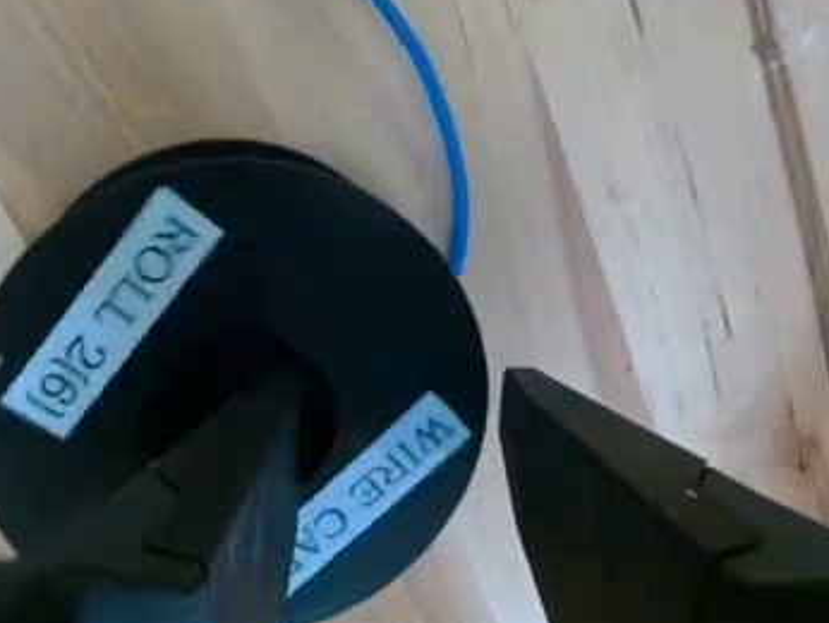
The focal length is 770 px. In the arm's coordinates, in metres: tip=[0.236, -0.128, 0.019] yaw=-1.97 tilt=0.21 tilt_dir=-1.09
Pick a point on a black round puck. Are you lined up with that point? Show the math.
Black round puck: pixel (216, 367)
Going straight down, the gripper lands at: (405, 408)
Error right in the picture ≈ -0.026 m
Error up in the picture ≈ 0.010 m
Picture right, in the arm's axes = (cos(yaw), sin(yaw)) = (cos(-1.97), sin(-1.97)) = (-0.389, -0.921)
Picture up, in the arm's axes = (-sin(yaw), cos(yaw)) = (0.921, -0.389)
Move = error right × picture right + error up × picture up = -0.026 × (-0.389, -0.921) + 0.010 × (0.921, -0.389) = (0.019, 0.020) m
Goal = tip + move = (0.236, -0.128) + (0.019, 0.020) = (0.255, -0.108) m
Distance to move = √(0.019² + 0.020²) = 0.028 m
Lined up (within 0.02 m)? 0.028 ≥ 0.02, so no
